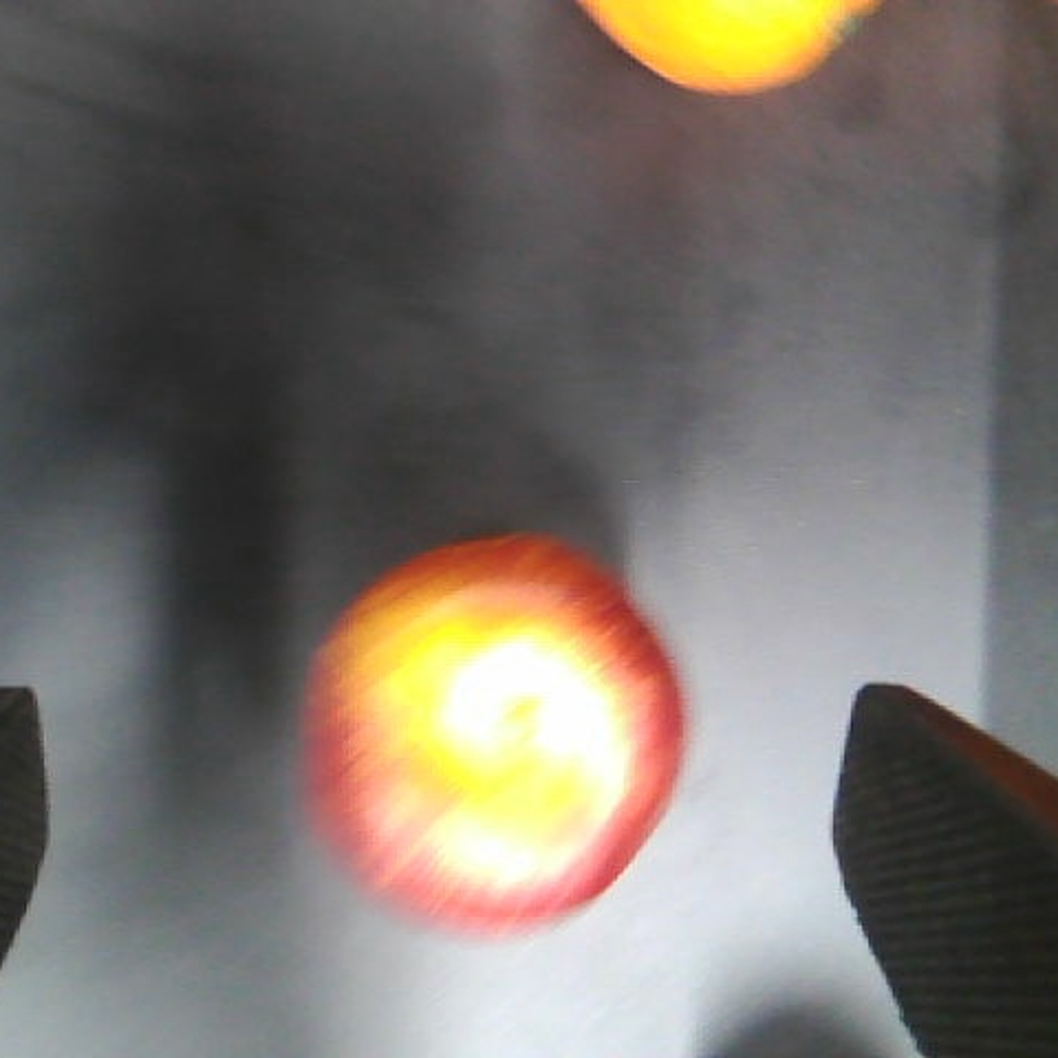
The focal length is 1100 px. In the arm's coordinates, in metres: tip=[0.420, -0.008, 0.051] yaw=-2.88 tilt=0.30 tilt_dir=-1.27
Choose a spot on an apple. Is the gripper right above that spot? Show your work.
Apple: pixel (497, 710)
Going straight down, the gripper lands at: (449, 661)
Gap right in the image ≈ 0.008 m
Gap up in the image ≈ -0.006 m
Image right, in the arm's axes = (cos(yaw), sin(yaw)) = (cos(-2.88), sin(-2.88)) = (-0.966, -0.259)
Image up, in the arm's axes = (-sin(yaw), cos(yaw)) = (0.259, -0.966)
Move = gap right × image right + gap up × image up = 0.008 × (-0.966, -0.259) + (-0.006) × (0.259, -0.966) = (-0.009, 0.004) m
Target = tip + move = (0.420, -0.008) + (-0.009, 0.004) = (0.411, -0.004) m
Distance to move = √((-0.009)² + 0.004²) = 0.010 m
Lined up (within 0.02 m)? 0.010 < 0.02, so yes
